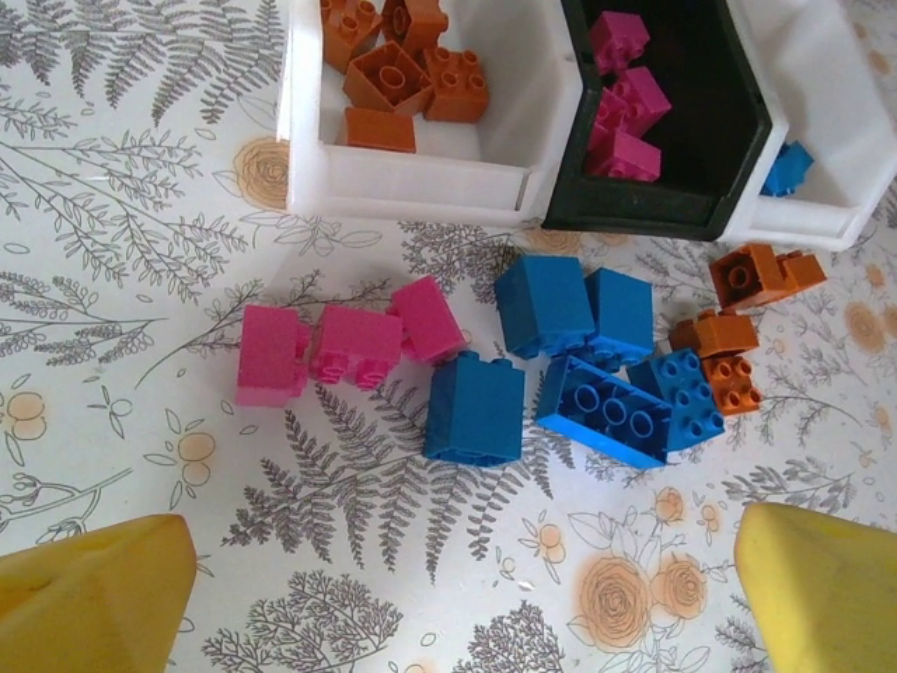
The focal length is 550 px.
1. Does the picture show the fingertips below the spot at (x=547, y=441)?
yes
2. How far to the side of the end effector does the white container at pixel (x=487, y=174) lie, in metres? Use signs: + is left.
-0.013
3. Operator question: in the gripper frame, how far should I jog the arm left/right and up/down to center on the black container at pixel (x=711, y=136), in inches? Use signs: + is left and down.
(-5.6, -1.6)
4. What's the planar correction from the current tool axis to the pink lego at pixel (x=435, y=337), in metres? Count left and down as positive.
(0.010, 0.026)
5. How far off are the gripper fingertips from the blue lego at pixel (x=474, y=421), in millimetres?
125
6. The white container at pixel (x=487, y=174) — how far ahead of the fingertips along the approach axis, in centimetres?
18.4
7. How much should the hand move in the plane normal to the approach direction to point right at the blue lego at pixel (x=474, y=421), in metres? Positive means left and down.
(-0.006, 0.054)
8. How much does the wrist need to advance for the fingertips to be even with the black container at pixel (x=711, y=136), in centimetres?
25.6
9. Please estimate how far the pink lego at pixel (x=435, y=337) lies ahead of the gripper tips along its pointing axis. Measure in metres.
0.132
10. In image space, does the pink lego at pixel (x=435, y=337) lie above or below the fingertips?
above
